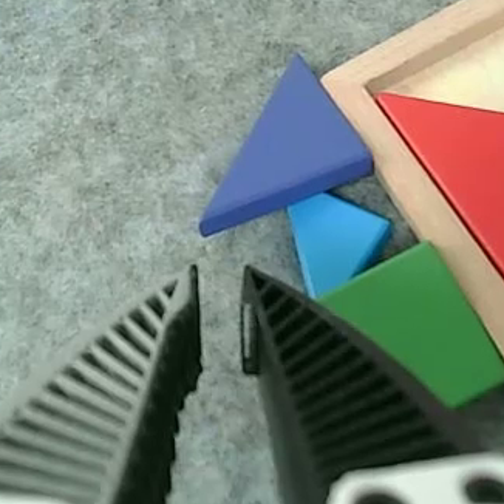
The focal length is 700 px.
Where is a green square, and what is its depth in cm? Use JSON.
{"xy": [408, 305], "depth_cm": 16.3}
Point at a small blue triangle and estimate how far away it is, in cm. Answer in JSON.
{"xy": [340, 238], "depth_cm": 17.9}
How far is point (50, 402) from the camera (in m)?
0.092
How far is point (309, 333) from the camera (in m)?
0.109
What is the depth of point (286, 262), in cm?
18.7
